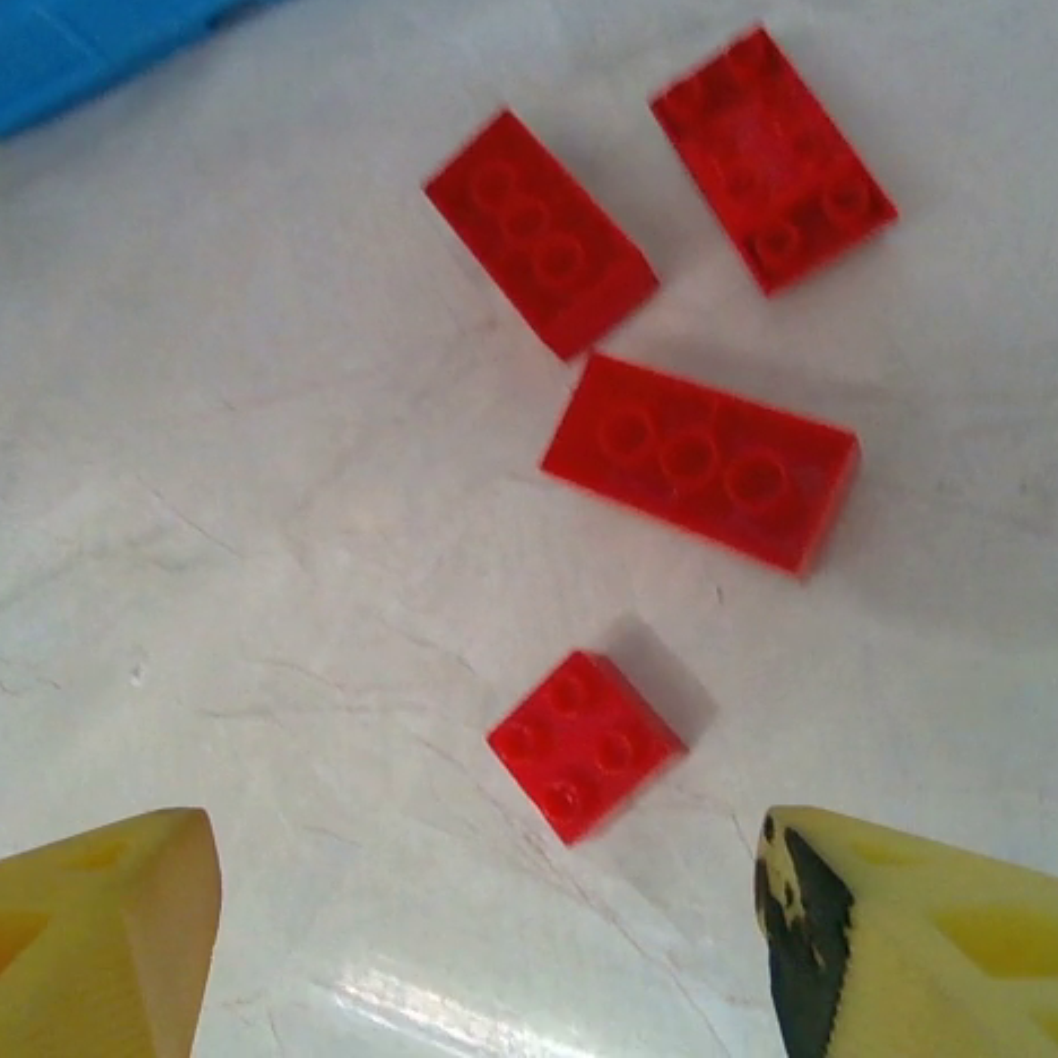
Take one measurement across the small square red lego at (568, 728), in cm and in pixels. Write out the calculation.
Physical size: about 3.1 cm
Edge pixels: (535, 690), (630, 799)
Size in pixels = sqrt((630 - 535)^2 + (799 - 690)^2) = 145 px
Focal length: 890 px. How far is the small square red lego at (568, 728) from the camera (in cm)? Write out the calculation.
Distance = focal length * physical size / size in pixels = 890 * 3.1 / 145 = 19.0 cm
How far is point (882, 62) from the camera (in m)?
0.22
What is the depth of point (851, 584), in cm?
19.6
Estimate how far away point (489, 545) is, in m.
0.24
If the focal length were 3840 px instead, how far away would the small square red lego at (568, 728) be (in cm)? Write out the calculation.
Distance = focal length * physical size / size in pixels = 3840 * 3.1 / 145 = 82.1 cm
